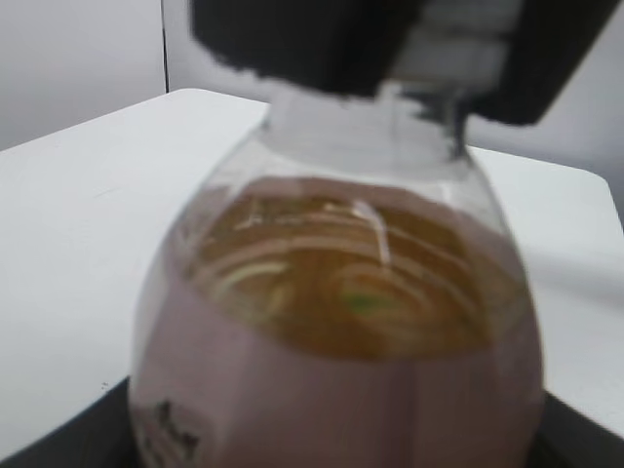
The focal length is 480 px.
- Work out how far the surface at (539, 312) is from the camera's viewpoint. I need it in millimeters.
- 338 millimeters.
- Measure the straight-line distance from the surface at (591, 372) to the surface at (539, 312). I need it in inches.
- 2.1 inches.
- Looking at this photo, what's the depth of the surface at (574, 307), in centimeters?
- 34.7 centimeters.
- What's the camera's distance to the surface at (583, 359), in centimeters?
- 30.3 centimeters.
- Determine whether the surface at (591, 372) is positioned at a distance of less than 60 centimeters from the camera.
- Yes.
